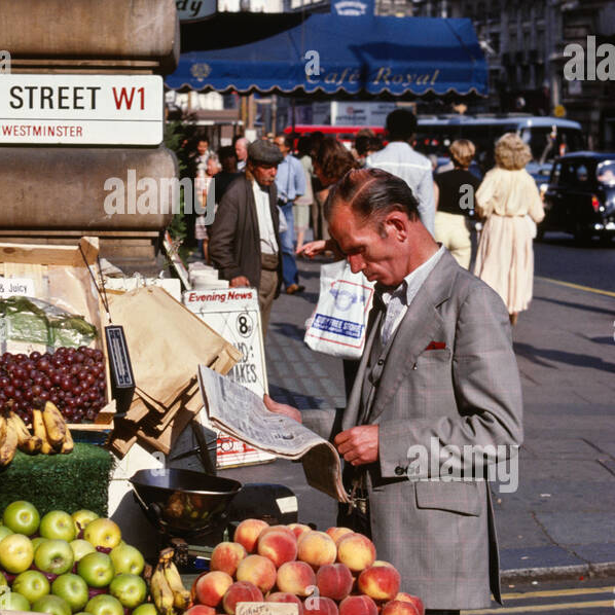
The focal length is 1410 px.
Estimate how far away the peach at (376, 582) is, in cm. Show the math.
Endpoints: (357, 582), (400, 582)
Actual size: about 12.6 cm
Apparent size = 400 - 357 = 43 px
Depth = focal length * actual size / apparent size = 1410 * 12.6 / 43 = 413.2 cm
